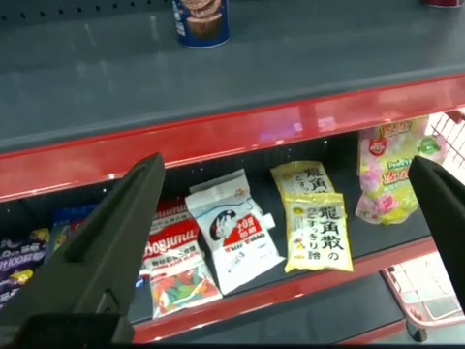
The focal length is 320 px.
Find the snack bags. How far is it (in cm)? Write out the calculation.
Pixel: (314, 228)
Endpoints: (287, 232), (347, 232)
Size in pixels = 347 - 287 = 60 px
Physical size ≈ 12.6 cm
Depth = focal length * physical size / size in pixels = 320 * 12.6 / 60 = 67.2 cm
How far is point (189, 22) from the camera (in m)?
0.37
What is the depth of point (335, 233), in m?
0.66
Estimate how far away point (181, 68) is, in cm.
35.2
